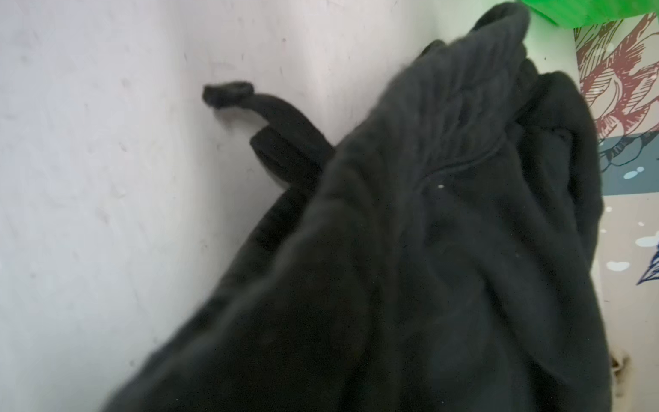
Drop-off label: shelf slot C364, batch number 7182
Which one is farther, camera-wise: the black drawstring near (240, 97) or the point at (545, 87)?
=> The point at (545, 87)
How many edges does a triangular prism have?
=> Nine edges
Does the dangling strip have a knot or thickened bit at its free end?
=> Yes, it does.
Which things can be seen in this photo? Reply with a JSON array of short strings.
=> ["black garment with a gathered waistband", "black drawstring", "white surface", "bright green object", "patterned surface with drawn plant shapes"]
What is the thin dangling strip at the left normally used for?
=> It is pulled and tied to tighten the waist of a garment.
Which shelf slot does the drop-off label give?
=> Slot C364
